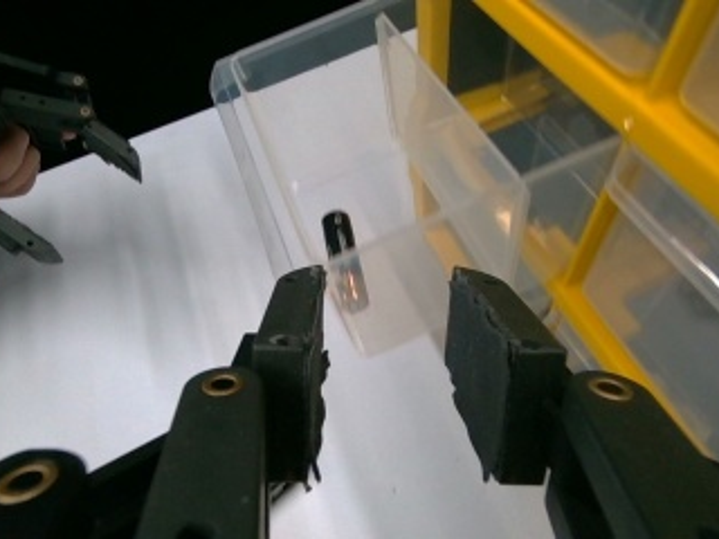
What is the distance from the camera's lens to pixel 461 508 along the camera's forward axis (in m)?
0.278

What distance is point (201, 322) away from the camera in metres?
0.363

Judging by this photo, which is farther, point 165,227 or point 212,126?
point 212,126

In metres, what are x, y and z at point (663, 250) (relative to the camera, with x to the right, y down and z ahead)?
(0.085, -0.005, 0.140)

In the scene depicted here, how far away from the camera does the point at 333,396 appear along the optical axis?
0.321m

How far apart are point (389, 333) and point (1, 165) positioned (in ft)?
0.919

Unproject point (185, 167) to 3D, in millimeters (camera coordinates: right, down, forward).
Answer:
(-165, -97, 453)

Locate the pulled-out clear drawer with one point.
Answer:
[313, 144]

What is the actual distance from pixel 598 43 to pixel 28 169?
35.3 cm

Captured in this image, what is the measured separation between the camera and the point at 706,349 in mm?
155

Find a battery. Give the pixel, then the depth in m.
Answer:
(344, 261), 0.145 m

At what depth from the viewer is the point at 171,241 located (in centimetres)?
40.8

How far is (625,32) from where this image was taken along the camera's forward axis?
5.23 inches

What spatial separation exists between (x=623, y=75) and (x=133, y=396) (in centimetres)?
33.8

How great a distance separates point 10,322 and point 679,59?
45.7 centimetres

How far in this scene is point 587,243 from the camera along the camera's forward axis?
0.185 m

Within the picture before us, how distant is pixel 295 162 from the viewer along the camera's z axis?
0.839ft

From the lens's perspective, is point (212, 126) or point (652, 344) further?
point (212, 126)

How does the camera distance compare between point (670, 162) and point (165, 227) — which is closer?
point (670, 162)
